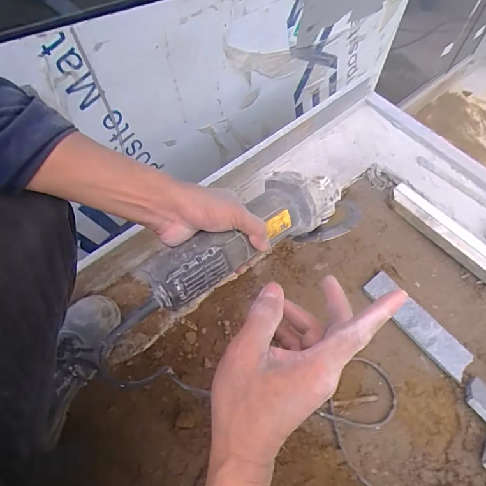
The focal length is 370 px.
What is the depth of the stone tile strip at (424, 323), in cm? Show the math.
Opposite edges: (370, 280), (465, 369)
Physical size ≈ 27.9 cm
Size in the image = √((465 - 370)² + (369 - 280)²) = 130 px
Distance from the camera = focal length · physical size / size in the image = 370 · 27.9 / 130 = 79.4 cm
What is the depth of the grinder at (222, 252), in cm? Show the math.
Opposite edges: (109, 338), (346, 228)
Physical size ≈ 29.2 cm
Size in the image = √((346 - 109)² + (338 - 228)²) = 261 px
Distance from the camera = focal length · physical size / size in the image = 370 · 29.2 / 261 = 41.4 cm
